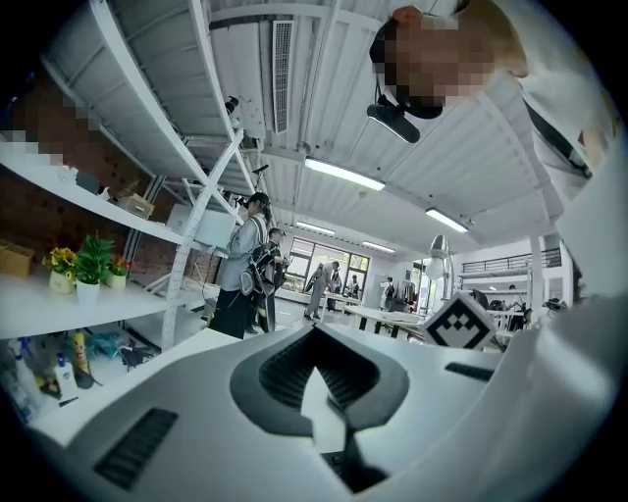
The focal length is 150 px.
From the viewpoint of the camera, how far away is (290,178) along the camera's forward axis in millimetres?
2954

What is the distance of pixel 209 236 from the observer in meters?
0.907

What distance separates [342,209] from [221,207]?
10.035ft

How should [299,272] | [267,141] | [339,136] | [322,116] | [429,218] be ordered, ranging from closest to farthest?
[322,116] → [339,136] → [267,141] → [429,218] → [299,272]

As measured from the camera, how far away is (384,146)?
1698mm

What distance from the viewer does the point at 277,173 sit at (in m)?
2.824

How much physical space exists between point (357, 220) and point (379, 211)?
0.820 meters

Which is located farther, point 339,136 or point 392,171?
point 392,171

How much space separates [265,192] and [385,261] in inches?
173.24

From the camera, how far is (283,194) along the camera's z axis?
3.651m

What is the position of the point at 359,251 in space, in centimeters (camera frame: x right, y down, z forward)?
(151.3, -3.6, 496.5)

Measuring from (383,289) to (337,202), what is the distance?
132.54 inches

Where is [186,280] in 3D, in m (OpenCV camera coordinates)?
(-1.110, 0.246, 1.029)

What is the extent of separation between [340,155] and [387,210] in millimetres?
1829

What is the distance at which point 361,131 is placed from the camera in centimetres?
157.7

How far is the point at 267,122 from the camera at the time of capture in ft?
4.662

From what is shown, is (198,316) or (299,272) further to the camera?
(299,272)

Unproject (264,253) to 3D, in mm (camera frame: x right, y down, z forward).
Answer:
(-384, 7, 1076)

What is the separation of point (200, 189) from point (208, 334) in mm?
942

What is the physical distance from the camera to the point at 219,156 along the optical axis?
1124mm

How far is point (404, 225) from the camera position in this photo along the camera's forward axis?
3614mm

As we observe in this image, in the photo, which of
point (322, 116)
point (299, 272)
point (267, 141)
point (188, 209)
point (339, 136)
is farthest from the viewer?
point (299, 272)
